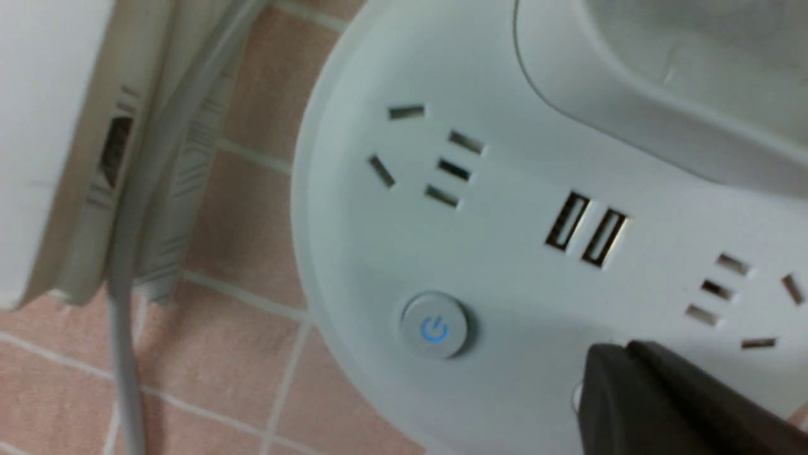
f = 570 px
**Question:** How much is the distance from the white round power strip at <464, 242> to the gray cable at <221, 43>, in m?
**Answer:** roughly 0.081 m

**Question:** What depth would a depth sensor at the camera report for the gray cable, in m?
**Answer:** roughly 0.147 m

